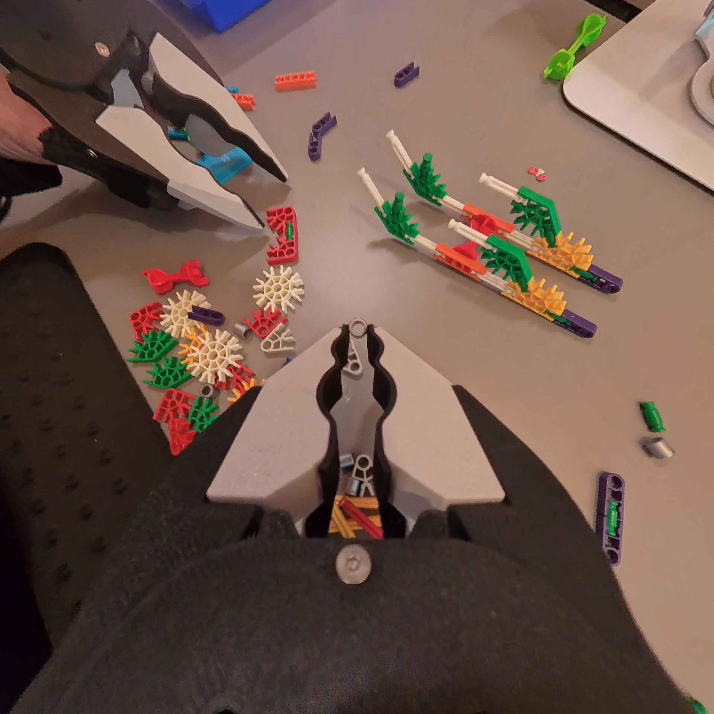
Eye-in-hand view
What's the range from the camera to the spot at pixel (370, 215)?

23.6 cm

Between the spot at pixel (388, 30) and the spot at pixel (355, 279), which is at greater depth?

The spot at pixel (388, 30)

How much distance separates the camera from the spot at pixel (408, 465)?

7.0 cm

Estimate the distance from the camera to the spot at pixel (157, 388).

21.7 cm

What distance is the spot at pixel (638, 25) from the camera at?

25.0 cm

